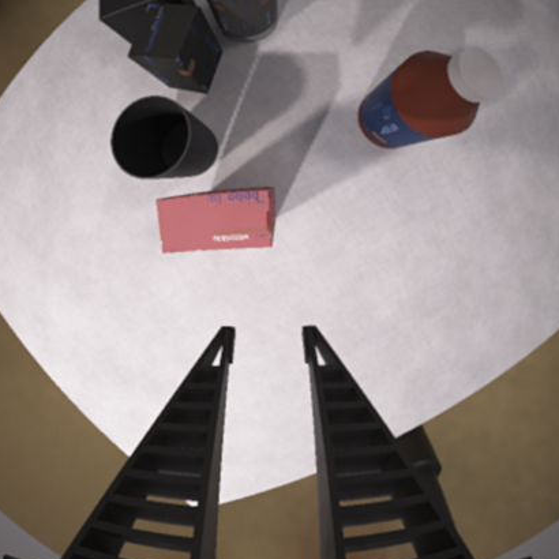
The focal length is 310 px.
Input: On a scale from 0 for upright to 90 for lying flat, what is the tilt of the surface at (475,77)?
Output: 90°
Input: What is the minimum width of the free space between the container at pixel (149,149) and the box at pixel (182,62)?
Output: 30 millimeters
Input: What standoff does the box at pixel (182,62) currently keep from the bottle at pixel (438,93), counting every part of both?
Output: 144 millimeters
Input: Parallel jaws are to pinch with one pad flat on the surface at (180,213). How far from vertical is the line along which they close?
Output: 0°
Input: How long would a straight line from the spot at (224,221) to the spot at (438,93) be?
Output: 148 millimeters
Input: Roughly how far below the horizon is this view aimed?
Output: 72°
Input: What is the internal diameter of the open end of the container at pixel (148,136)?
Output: 58 millimeters
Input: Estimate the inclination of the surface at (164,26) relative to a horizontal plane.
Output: 0°
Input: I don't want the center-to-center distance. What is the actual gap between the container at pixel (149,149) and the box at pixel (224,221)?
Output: 17 millimeters
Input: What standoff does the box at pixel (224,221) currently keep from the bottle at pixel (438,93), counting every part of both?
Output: 104 millimeters
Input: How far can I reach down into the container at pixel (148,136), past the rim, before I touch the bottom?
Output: 97 millimeters
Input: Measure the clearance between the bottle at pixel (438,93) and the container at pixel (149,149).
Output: 137 millimeters
